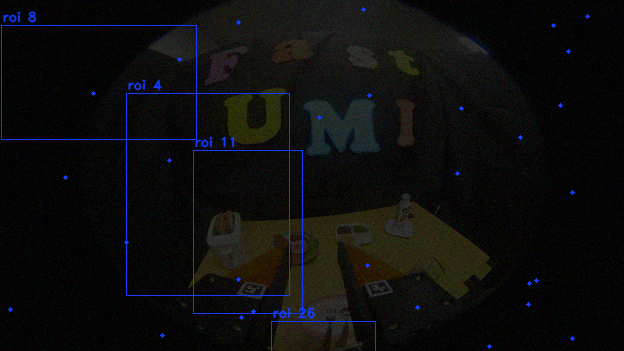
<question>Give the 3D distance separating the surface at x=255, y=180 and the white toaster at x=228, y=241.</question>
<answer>About 15.4 inches apart.</answer>
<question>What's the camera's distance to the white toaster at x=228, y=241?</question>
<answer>I'd estimate 14.3 inches.</answer>
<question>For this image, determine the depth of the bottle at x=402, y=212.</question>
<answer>Somewhere near 24.1 inches.</answer>
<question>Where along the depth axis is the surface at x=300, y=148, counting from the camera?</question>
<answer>It's roughly 27.2 inches from the lens.</answer>
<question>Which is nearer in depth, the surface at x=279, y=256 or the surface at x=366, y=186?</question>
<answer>The surface at x=279, y=256 is nearer.</answer>
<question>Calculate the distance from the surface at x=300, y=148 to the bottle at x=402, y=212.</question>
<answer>Estimated: 22.0 inches.</answer>
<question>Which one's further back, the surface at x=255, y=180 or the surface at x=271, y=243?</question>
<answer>The surface at x=255, y=180 is more distant.</answer>
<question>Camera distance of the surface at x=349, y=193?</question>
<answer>Its depth is about 31.6 inches.</answer>
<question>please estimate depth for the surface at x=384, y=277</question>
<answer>That's 3.0 inches.</answer>
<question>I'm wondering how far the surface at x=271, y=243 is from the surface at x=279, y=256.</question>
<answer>Straight line: 19.2 inches.</answer>
